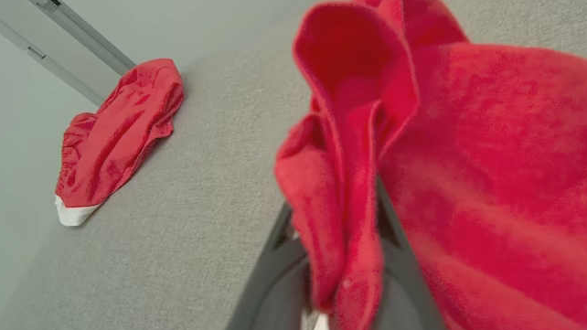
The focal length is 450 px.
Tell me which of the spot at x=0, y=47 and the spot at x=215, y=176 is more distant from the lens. The spot at x=0, y=47, I'd say.
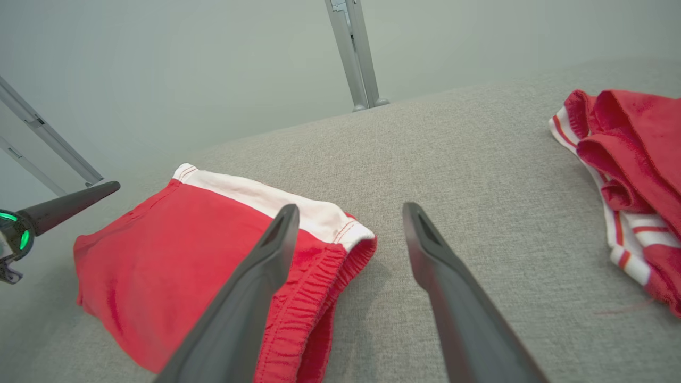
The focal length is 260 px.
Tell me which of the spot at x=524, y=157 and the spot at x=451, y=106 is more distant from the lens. The spot at x=451, y=106, I'd say.
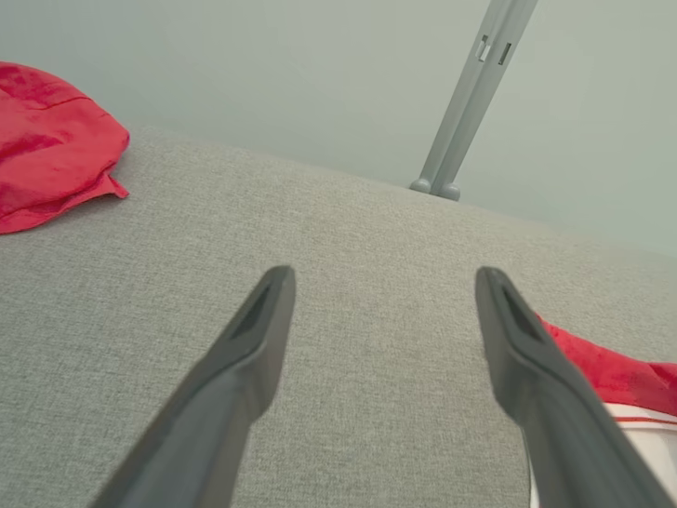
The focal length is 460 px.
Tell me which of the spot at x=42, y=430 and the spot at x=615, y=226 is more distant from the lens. The spot at x=615, y=226, I'd say.
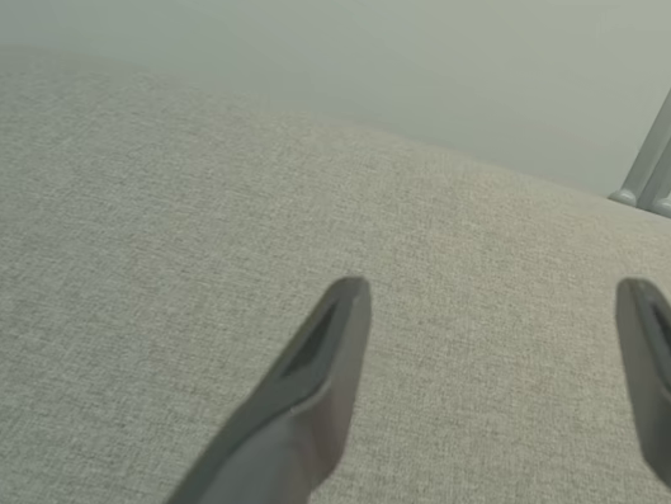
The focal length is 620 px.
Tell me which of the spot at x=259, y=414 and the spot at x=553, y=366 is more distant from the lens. The spot at x=553, y=366, I'd say.
